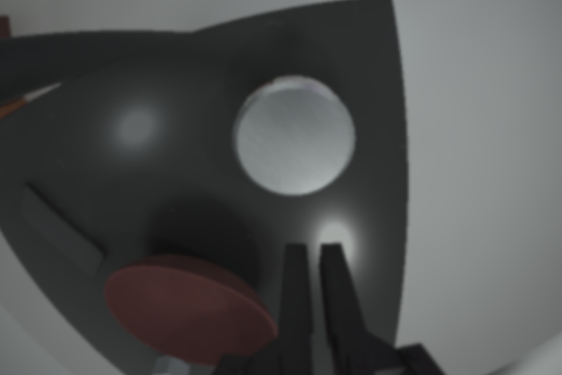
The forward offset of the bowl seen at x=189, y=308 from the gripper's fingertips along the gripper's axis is 4.6 in.
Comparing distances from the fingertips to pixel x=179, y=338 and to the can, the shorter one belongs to the can.
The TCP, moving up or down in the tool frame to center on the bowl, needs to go 8.8 in down.
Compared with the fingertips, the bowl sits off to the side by 5.4 in left.
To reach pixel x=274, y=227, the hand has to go left.
